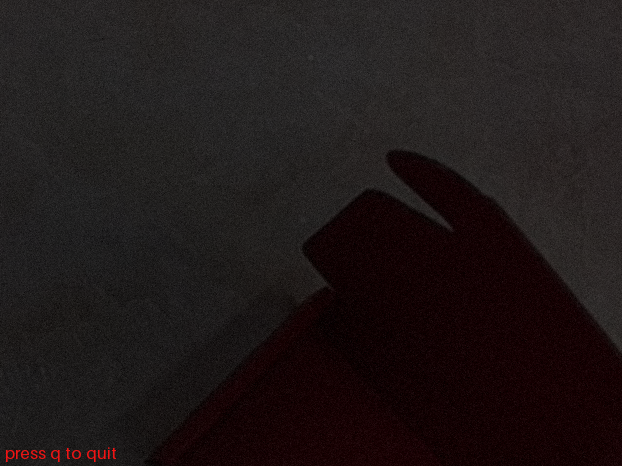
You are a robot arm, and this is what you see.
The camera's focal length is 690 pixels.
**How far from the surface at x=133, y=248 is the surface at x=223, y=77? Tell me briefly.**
It's about 84 mm.

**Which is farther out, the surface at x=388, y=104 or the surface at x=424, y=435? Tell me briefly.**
The surface at x=388, y=104, I'd say.

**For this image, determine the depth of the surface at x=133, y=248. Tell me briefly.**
The depth is 233 mm.

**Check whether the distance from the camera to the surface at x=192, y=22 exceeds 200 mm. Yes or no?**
yes

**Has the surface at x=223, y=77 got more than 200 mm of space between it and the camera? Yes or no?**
yes

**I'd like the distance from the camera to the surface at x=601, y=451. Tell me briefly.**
It's 162 mm away.

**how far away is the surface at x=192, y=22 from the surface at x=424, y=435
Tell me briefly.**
The distance is about 189 mm.

